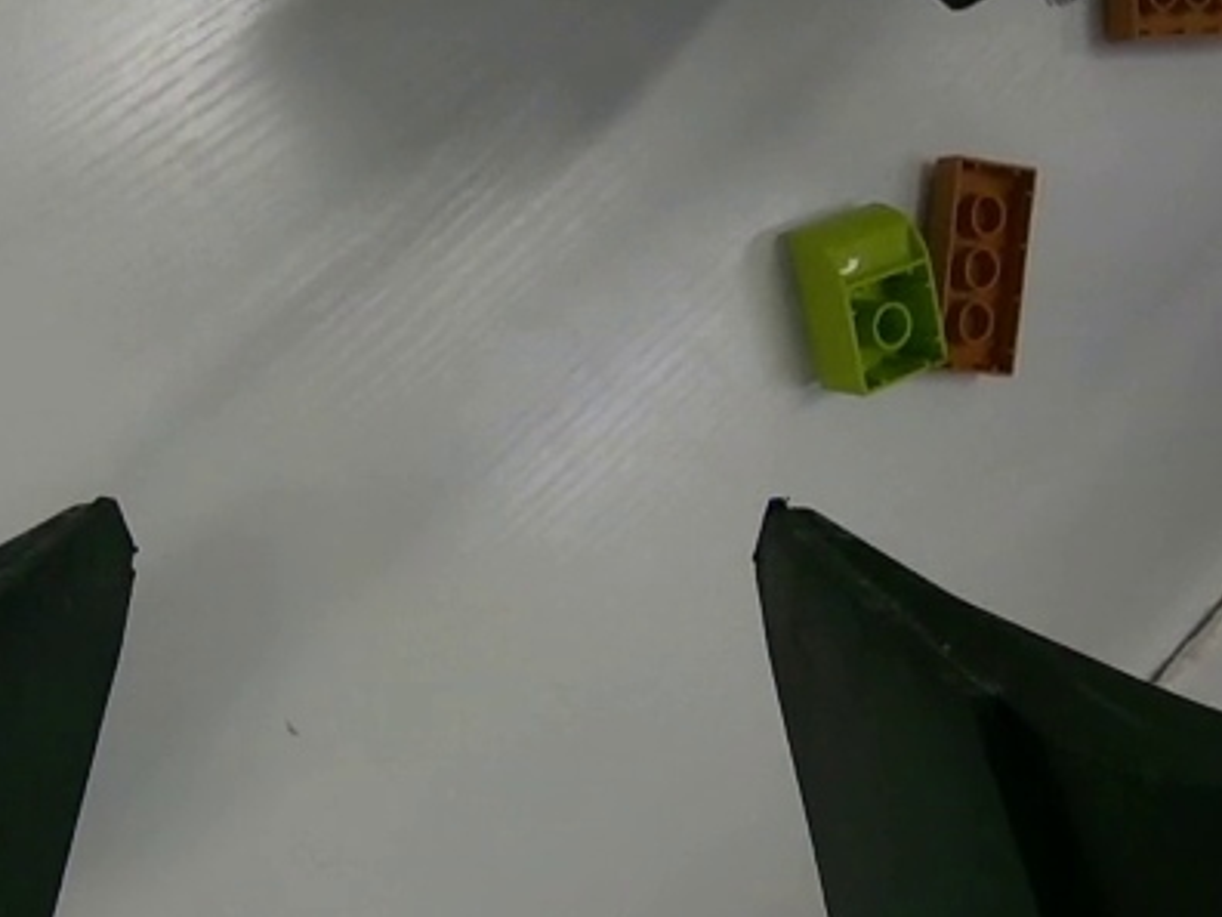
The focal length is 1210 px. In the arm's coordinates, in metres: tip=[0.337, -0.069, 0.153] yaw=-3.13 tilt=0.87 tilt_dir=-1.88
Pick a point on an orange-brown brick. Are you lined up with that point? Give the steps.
Orange-brown brick: pixel (982, 263)
Going straight down, the gripper lands at: (244, 429)
Error right in the picture: about 0.223 m
Error up in the picture: about 0.040 m
Picture right, in the arm's axes = (cos(yaw), sin(yaw)) = (cos(-3.13), sin(-3.13)) = (-1.000, -0.012)
Picture up, in the arm's axes = (-sin(yaw), cos(yaw)) = (0.012, -1.000)
Move = error right * picture right + error up * picture up = 0.223 * (-1.000, -0.012) + 0.040 * (0.012, -1.000) = (-0.223, -0.043) m
New position = tip + move = (0.337, -0.069) + (-0.223, -0.043) = (0.114, -0.112) m
Distance to move = sqrt((-0.223)^2 + (-0.043)^2) = 0.227 m
Lined up (within 0.02 m)? 0.227 >= 0.02, so no
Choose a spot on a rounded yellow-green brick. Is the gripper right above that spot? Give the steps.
Rounded yellow-green brick: pixel (868, 294)
Going straight down, the gripper lands at: (244, 429)
Error right in the picture: about 0.175 m
Error up in the picture: about 0.031 m
Picture right, in the arm's axes = (cos(yaw), sin(yaw)) = (cos(-3.13), sin(-3.13)) = (-1.000, -0.012)
Picture up, in the arm's axes = (-sin(yaw), cos(yaw)) = (0.012, -1.000)
Move = error right * picture right + error up * picture up = 0.175 * (-1.000, -0.012) + 0.031 * (0.012, -1.000) = (-0.175, -0.033) m
New position = tip + move = (0.337, -0.069) + (-0.175, -0.033) = (0.162, -0.102) m
Distance to move = sqrt((-0.175)^2 + (-0.033)^2) = 0.178 m
Lined up (within 0.02 m)? 0.178 >= 0.02, so no
